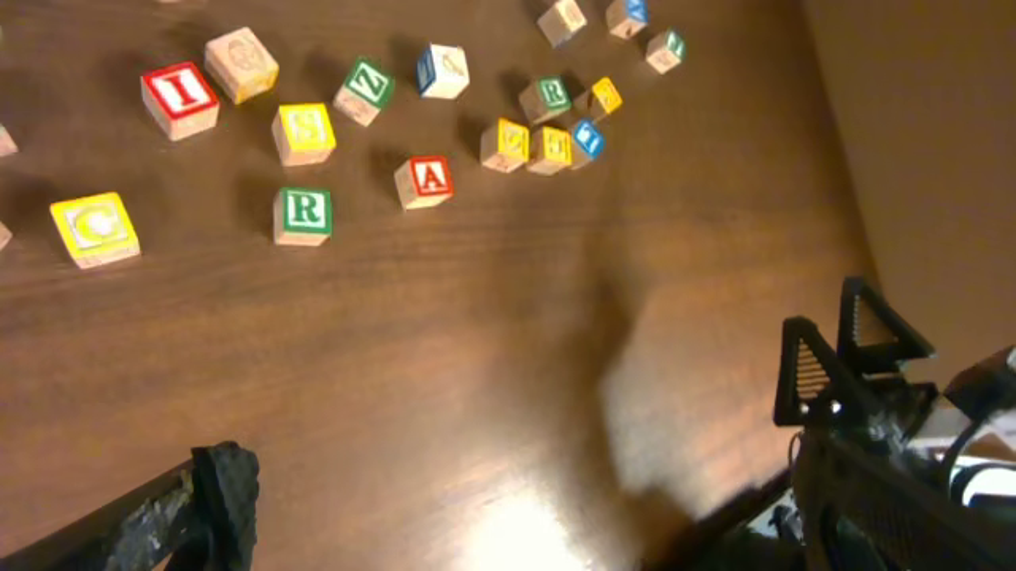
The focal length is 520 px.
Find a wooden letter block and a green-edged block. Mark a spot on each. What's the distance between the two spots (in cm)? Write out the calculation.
Wooden letter block: at (92, 222), depth ~ 27.1 cm
Green-edged block: at (369, 81), depth ~ 37.6 cm
Difference in the image plane ~ 16.6 cm
Depth difference = 37.6 - 27.1 = 10.5 cm
Distance = sqrt(difference in the image plane**2 + depth difference**2) = sqrt(16.6**2 + 10.5**2) = 19.6 cm
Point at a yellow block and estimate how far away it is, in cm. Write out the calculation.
Position in the image: (305, 118)
Opposite edges: (284, 129), (330, 125)
Size in the image = sqrt((330 - 284)**2 + (129 - 125)**2) = 46 px
Physical size ~ 3.0 cm
Depth = focal length * physical size / size in the image = 520 * 3.0 / 46 = 33.9 cm
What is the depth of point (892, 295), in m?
0.896
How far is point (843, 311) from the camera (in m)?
0.436
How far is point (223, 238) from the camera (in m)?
0.331
